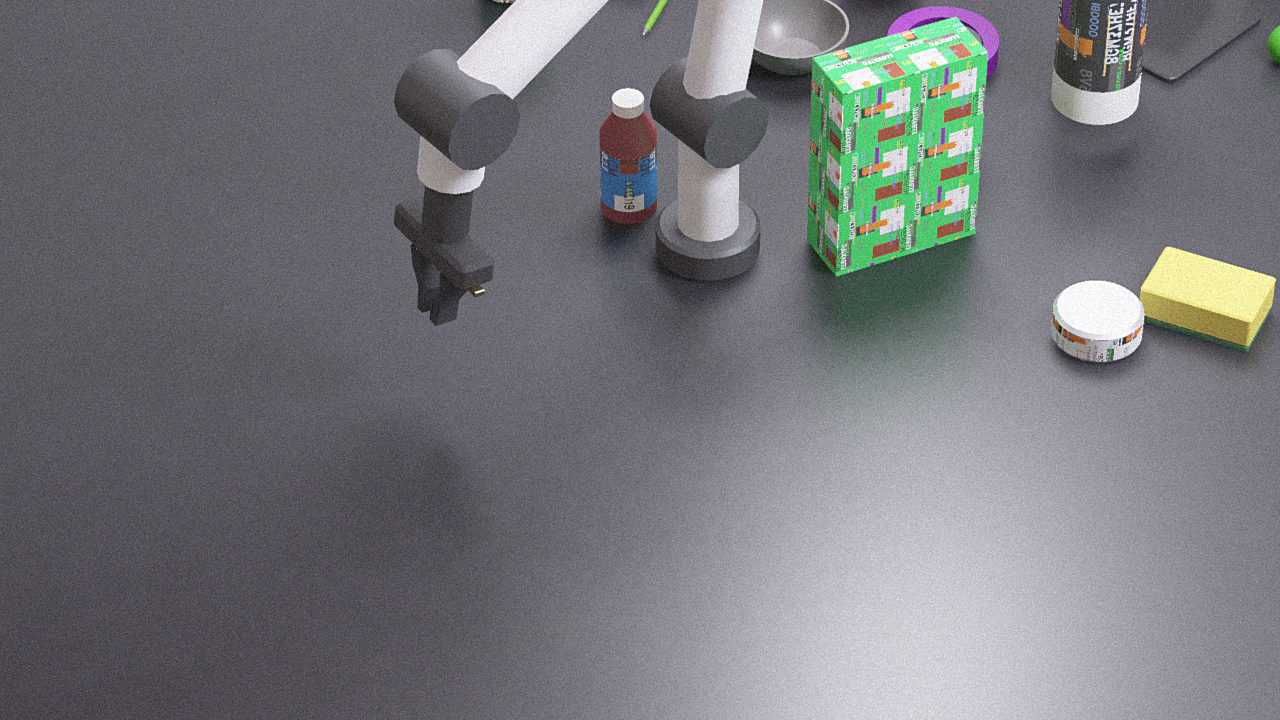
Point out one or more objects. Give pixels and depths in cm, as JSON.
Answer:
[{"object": "box", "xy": [895, 145], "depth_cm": 355.7}, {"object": "phone", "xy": [1193, 36], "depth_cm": 390.7}]

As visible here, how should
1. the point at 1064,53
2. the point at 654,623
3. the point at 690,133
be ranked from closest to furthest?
the point at 654,623, the point at 690,133, the point at 1064,53

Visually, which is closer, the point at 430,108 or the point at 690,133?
the point at 430,108

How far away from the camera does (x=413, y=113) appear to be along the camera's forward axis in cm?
331.4

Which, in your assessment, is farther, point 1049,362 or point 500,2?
point 500,2

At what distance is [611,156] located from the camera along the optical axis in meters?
3.645

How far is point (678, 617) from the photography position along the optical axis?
3.285 metres

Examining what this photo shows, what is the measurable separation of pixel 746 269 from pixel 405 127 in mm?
409

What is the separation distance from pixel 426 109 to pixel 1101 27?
0.780 m

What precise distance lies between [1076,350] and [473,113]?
63.7cm

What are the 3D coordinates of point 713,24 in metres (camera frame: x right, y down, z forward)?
(0.067, -0.307, 3.471)

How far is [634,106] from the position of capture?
3617 millimetres

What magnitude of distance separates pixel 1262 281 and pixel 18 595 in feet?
3.897

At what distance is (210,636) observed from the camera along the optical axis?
3270mm

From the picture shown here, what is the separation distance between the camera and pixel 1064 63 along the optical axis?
3.784 m

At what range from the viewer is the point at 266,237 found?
368.0 cm

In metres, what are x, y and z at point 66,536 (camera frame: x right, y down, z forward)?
(-0.509, 0.157, 3.365)

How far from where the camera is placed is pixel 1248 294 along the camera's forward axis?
3.547 meters
